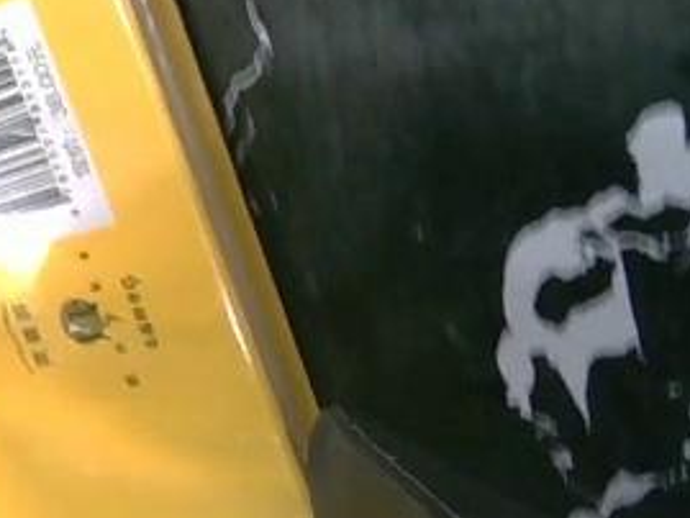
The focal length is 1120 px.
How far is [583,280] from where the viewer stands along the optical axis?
145 mm

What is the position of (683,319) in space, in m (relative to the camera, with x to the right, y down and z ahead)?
(0.038, 0.007, 0.143)

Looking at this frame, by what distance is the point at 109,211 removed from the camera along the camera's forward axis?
154 millimetres

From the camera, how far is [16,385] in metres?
0.171

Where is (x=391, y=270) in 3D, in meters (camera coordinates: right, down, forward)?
(0.005, 0.002, 0.153)

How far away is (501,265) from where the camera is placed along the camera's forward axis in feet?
0.485

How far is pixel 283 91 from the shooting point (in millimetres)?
149

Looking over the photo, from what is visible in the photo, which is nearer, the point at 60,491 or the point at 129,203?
the point at 129,203

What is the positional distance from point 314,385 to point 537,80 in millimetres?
53

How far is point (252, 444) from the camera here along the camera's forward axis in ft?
0.526

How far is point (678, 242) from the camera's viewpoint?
14.0 cm

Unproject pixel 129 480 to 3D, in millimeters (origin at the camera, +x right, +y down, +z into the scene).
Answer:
(-34, 35, 171)

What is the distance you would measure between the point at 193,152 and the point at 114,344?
0.033 meters

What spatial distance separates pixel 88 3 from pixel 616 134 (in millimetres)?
66

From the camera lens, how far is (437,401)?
0.158 m

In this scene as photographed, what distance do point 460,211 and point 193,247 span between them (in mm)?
35

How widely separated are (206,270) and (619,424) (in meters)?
0.055

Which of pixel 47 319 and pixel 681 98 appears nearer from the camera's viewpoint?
pixel 681 98

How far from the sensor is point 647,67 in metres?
0.134

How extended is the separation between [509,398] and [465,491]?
0.044m
